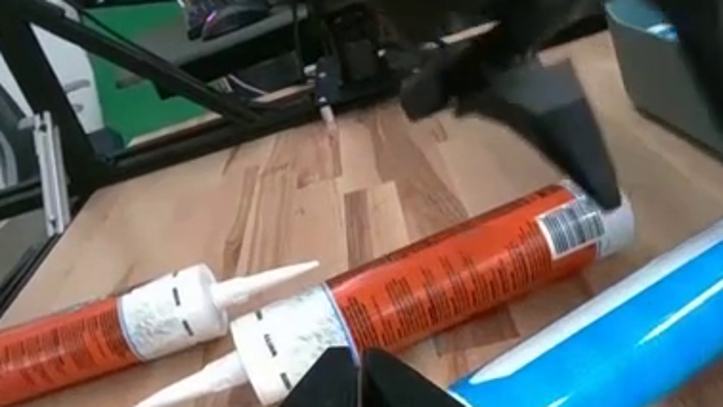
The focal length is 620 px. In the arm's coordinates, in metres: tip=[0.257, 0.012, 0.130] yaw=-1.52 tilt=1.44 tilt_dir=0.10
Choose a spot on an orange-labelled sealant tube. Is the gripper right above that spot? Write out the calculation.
Orange-labelled sealant tube: pixel (444, 279)
Spot straight below the gripper: below the picture
Gap right in the picture: about 0.028 m
Gap up in the picture: about 0.192 m
Picture right, in the arm's axes = (cos(yaw), sin(yaw)) = (cos(-1.52), sin(-1.52)) = (0.051, -0.999)
Picture up, in the arm's axes = (-sin(yaw), cos(yaw)) = (0.999, 0.051)
Move = gap right * picture right + gap up * picture up = 0.028 * (0.051, -0.999) + 0.192 * (0.999, 0.051) = (0.193, -0.018) m
Goal = tip + move = (0.257, 0.012) + (0.193, -0.018) = (0.450, -0.006) m
Distance to move = sqrt(0.193^2 + (-0.018)^2) = 0.194 m
Lined up (within 0.02 m)? 0.194 >= 0.02, so no
